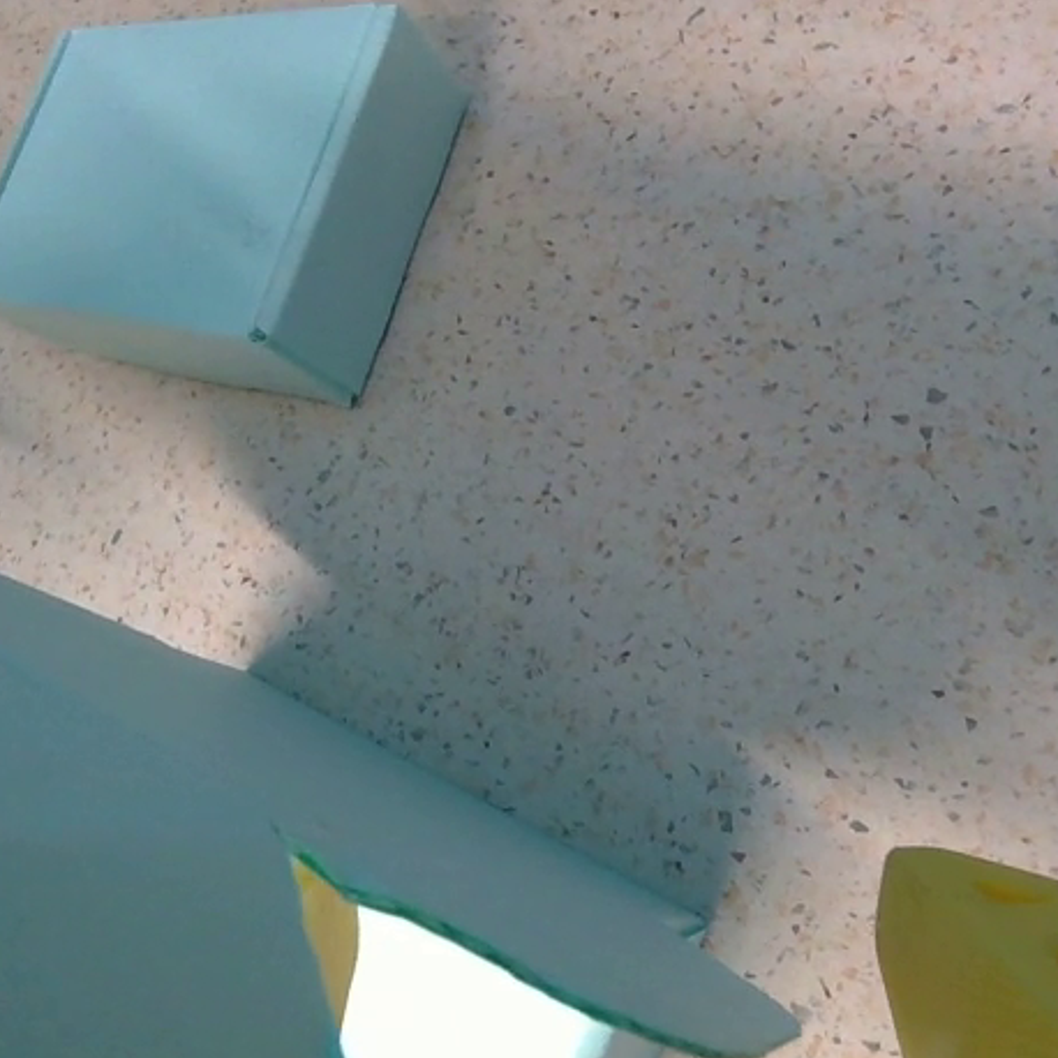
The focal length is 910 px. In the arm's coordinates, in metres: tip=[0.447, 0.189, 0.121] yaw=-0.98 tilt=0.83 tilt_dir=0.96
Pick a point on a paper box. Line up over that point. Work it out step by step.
Paper box: pixel (206, 213)
Where the gripper would land: (802, 865)
Error right in the image ≈ -0.148 m
Error up in the image ≈ 0.175 m
Image right, in the arm's axes = (cos(yaw), sin(yaw)) = (cos(-0.98), sin(-0.98)) = (0.557, -0.830)
Image up, in the arm's axes = (-sin(yaw), cos(yaw)) = (0.830, 0.557)
Move = error right × image right + error up × image up = -0.148 × (0.557, -0.830) + 0.175 × (0.830, 0.557) = (0.063, 0.220) m
Target = tip + move = (0.447, 0.189) + (0.063, 0.220) = (0.510, 0.409) m
Length of the move = √(0.063² + 0.220²) = 0.229 m
Lined up to begin with (within 0.02 m)? 0.229 ≥ 0.02, so no
